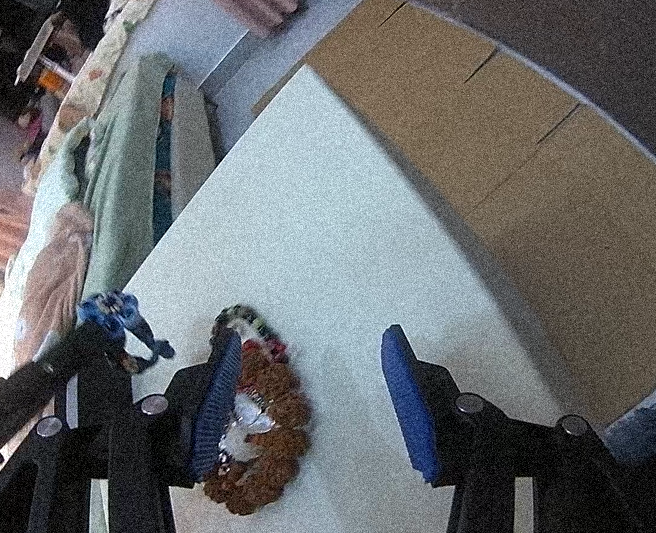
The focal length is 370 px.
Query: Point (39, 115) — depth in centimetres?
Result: In this image, the depth of point (39, 115) is roughly 194.7 cm.
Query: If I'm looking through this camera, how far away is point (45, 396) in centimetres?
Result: The depth of point (45, 396) is 13.4 cm.
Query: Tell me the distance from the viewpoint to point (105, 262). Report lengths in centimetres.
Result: In camera coordinates, point (105, 262) has a depth of 57.3 cm.
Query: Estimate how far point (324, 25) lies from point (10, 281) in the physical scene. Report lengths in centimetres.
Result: A string stretched from point (10, 281) to point (324, 25) would measure 169.2 cm.
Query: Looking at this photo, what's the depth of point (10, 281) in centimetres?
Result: Seen from the camera, point (10, 281) lies at a depth of 115.6 cm.
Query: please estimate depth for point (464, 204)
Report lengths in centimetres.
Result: Relative to the camera, point (464, 204) sits at a depth of 65.1 cm.
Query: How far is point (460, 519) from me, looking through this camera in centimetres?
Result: Point (460, 519) sits 5.2 cm from the camera.
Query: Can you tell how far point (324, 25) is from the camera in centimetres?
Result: Along the camera's viewing axis, point (324, 25) is 122.8 cm out.
